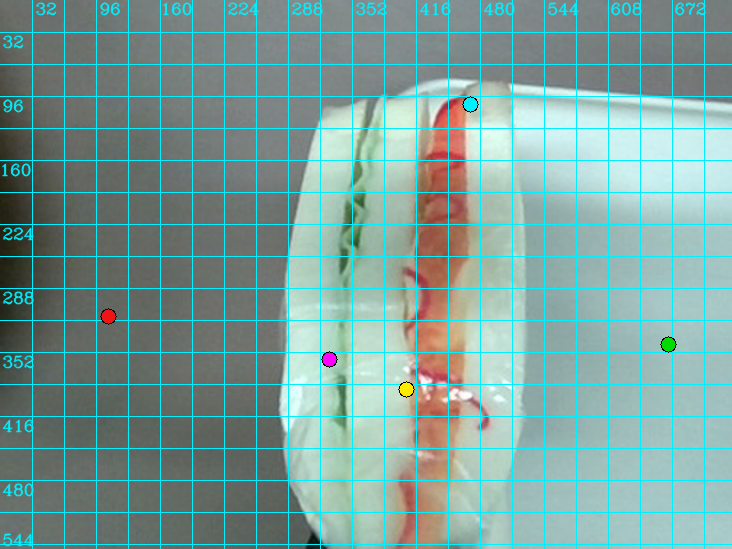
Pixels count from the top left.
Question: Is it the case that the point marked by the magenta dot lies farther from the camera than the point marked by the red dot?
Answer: No.

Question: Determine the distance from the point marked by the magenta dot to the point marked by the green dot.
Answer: 21.4 cm.

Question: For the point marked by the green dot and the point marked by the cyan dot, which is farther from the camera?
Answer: The point marked by the green dot.

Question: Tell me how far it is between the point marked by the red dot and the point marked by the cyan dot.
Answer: 21.9 cm.

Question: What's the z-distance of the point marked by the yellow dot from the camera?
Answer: 13.3 cm.

